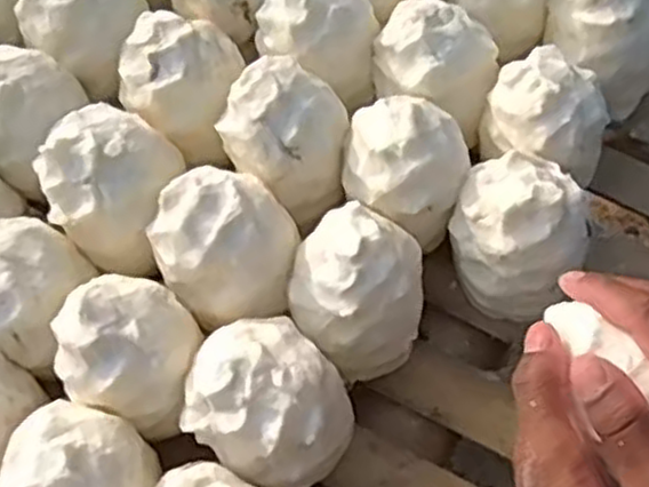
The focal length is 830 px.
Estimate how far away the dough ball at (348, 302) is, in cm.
51.7
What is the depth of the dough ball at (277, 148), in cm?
52.3
